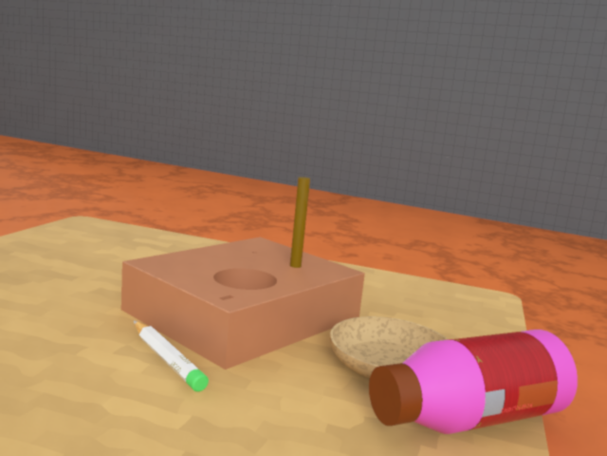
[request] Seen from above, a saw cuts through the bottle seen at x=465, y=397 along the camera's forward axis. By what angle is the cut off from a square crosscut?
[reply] 25°
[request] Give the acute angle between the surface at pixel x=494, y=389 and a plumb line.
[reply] 21°
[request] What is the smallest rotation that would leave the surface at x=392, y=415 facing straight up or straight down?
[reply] 90°
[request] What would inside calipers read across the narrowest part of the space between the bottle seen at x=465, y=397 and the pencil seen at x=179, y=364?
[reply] 9.1 centimetres
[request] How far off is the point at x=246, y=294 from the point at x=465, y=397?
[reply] 15.5 centimetres
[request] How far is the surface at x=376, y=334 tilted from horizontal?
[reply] 41°
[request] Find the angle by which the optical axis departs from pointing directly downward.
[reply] 76°
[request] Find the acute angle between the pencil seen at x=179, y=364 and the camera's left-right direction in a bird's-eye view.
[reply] 52°
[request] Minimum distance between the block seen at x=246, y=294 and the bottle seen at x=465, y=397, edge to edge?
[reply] 9.0 centimetres
